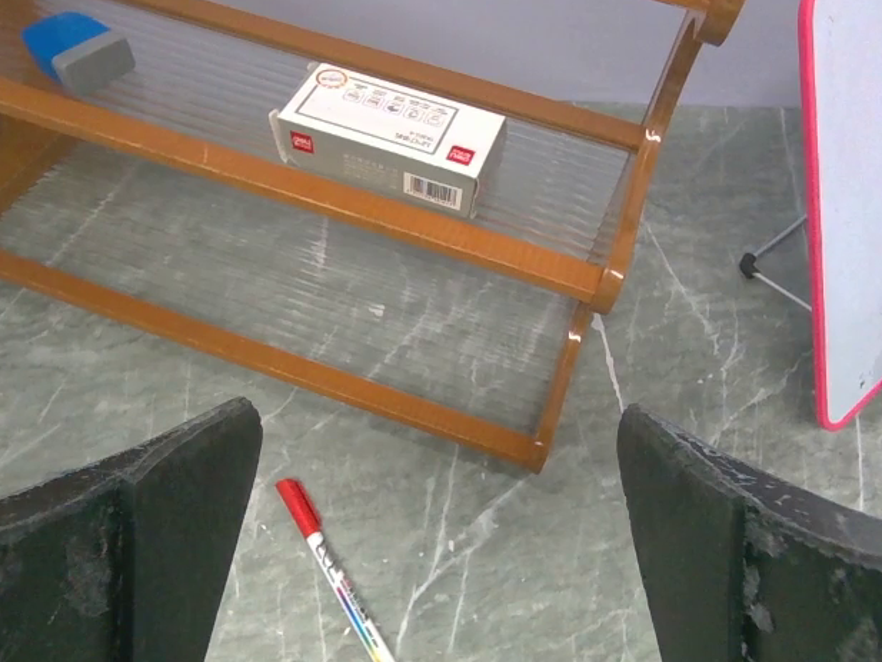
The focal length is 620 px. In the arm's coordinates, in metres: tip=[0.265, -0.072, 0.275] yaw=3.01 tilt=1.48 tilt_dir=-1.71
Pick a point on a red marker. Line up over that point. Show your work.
Red marker: at (292, 492)
Where the gripper would land: (400, 617)
Offset right in the image ~ -0.074 m
Offset up in the image ~ 0.072 m
Image right, in the arm's axes = (cos(yaw), sin(yaw)) = (cos(3.01), sin(3.01)) = (-0.991, 0.131)
Image up, in the arm's axes = (-sin(yaw), cos(yaw)) = (-0.131, -0.991)
Move = offset right * image right + offset up * image up = -0.074 * (-0.991, 0.131) + 0.072 * (-0.131, -0.991) = (0.064, -0.081) m
Goal = tip + move = (0.265, -0.072) + (0.064, -0.081) = (0.329, -0.153) m
Distance to move = sqrt(0.064**2 + (-0.081)**2) = 0.103 m
Lined up before moving (within 0.02 m)? 0.103 >= 0.02, so no
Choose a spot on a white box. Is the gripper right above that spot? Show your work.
White box: at (368, 132)
Where the gripper would land: (400, 617)
Offset right in the image ~ -0.036 m
Offset up in the image ~ 0.200 m
Image right, in the arm's axes = (cos(yaw), sin(yaw)) = (cos(3.01), sin(3.01)) = (-0.991, 0.131)
Image up, in the arm's axes = (-sin(yaw), cos(yaw)) = (-0.131, -0.991)
Move = offset right * image right + offset up * image up = -0.036 * (-0.991, 0.131) + 0.200 * (-0.131, -0.991) = (0.009, -0.203) m
Goal = tip + move = (0.265, -0.072) + (0.009, -0.203) = (0.274, -0.275) m
Distance to move = sqrt(0.009**2 + (-0.203)**2) = 0.203 m
Lined up (within 0.02 m)? 0.203 >= 0.02, so no
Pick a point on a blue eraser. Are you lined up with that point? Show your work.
Blue eraser: at (82, 53)
Where the gripper would land: (400, 617)
Offset right in the image ~ -0.209 m
Offset up in the image ~ 0.270 m
Image right, in the arm's axes = (cos(yaw), sin(yaw)) = (cos(3.01), sin(3.01)) = (-0.991, 0.131)
Image up, in the arm's axes = (-sin(yaw), cos(yaw)) = (-0.131, -0.991)
Move = offset right * image right + offset up * image up = -0.209 * (-0.991, 0.131) + 0.270 * (-0.131, -0.991) = (0.172, -0.295) m
Goal = tip + move = (0.265, -0.072) + (0.172, -0.295) = (0.437, -0.367) m
Distance to move = sqrt(0.172**2 + (-0.295)**2) = 0.341 m
Lined up (within 0.02 m)? 0.341 >= 0.02, so no
